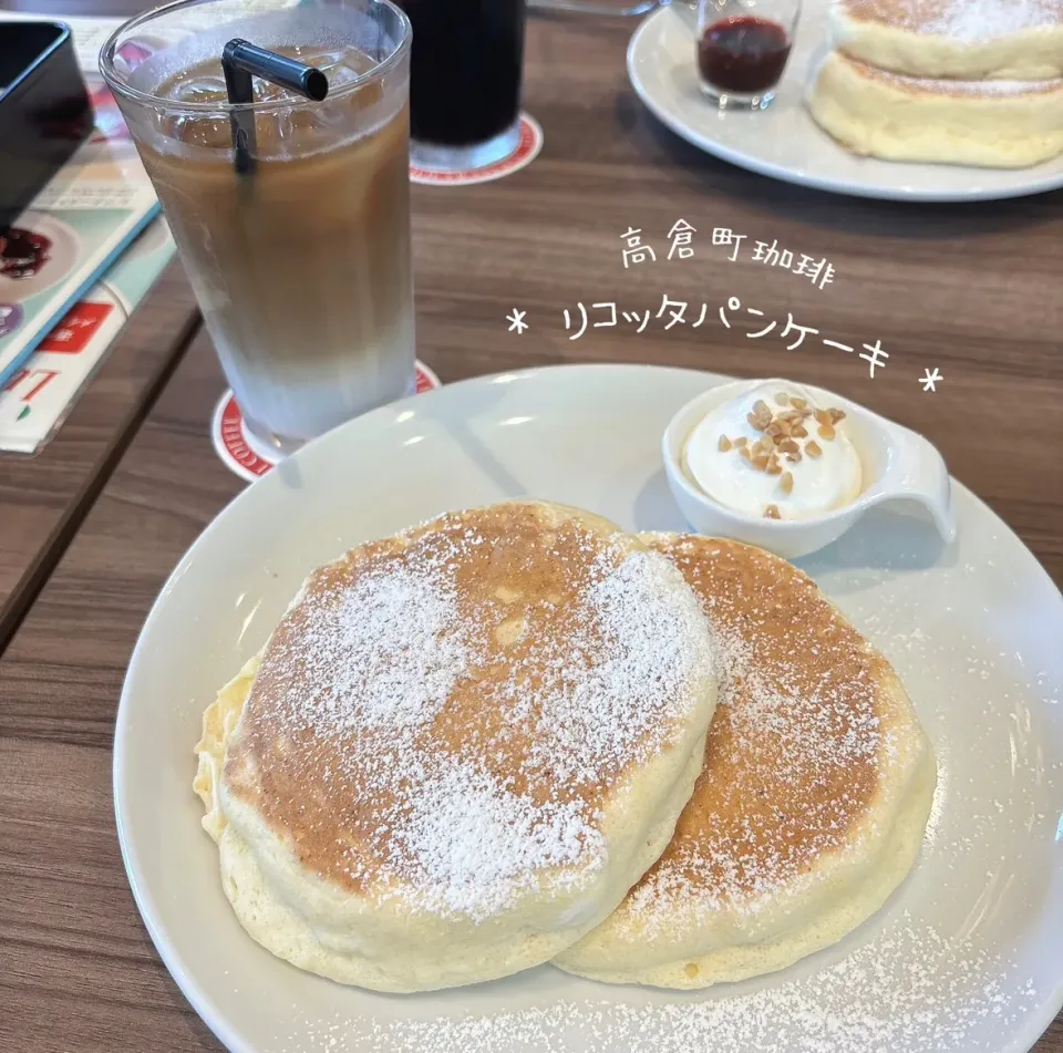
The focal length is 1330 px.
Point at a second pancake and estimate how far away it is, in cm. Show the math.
Pixel: (775, 791)
Opposite edges: (725, 980), (825, 598)
Span in pixels = √((825 - 725)² + (980 - 598)²) = 395 px
Real span ≈ 10.1 cm
Distance from the camera = focal length × real span / span in pixels = 1330 × 10.1 / 395 = 34.0 cm
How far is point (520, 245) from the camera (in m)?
0.545
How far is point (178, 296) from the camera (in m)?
0.511
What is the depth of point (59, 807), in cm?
36.4
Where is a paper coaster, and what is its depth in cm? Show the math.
Pixel: (248, 446)
Opposite edges: (215, 448), (439, 380)
Span in pixels = √((439 - 215)² + (448 - 380)²) = 234 px
Real span ≈ 8.0 cm
Distance from the camera = focal length × real span / span in pixels = 1330 × 8.0 / 234 = 45.5 cm
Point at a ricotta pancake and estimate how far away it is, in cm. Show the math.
Pixel: (456, 750)
Opposite edges: (239, 918), (678, 573)
Span in pixels = √((678 - 239)² + (918 - 573)²) = 558 px
Real span ≈ 14.2 cm
Distance from the camera = focal length × real span / span in pixels = 1330 × 14.2 / 558 = 33.8 cm
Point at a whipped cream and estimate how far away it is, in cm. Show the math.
Pixel: (774, 455)
Opposite edges: (688, 442), (860, 466)
Span in pixels = √((860 - 688)² + (466 - 442)²) = 174 px
Real span ≈ 5.4 cm
Distance from the camera = focal length × real span / span in pixels = 1330 × 5.4 / 174 = 41.3 cm
